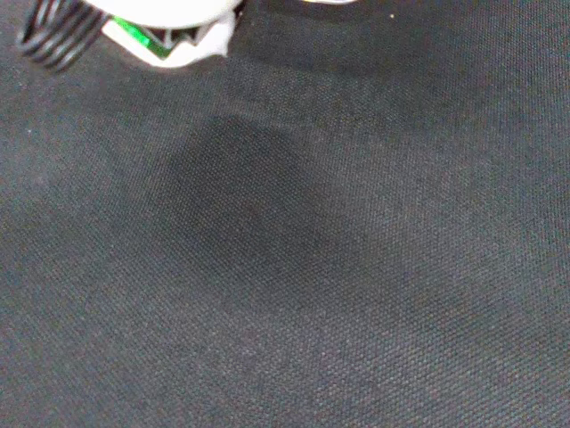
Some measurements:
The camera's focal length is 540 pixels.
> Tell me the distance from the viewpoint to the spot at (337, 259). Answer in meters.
About 0.117 meters.
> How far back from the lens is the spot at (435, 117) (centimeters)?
It's roughly 13.2 centimeters from the lens.
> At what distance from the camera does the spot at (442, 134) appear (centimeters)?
Maybe 13.0 centimeters.
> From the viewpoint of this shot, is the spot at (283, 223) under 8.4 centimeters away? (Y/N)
N
